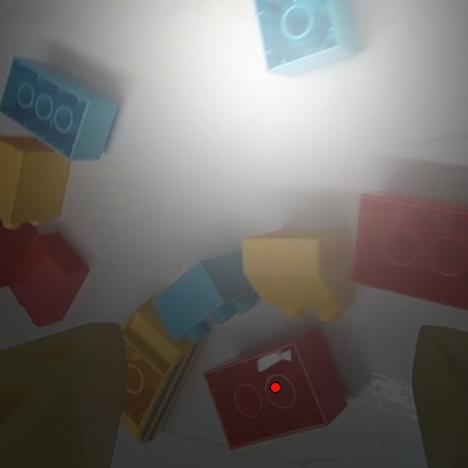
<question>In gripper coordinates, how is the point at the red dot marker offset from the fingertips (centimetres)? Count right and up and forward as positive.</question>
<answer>[+0.3, -10.3, +8.1]</answer>
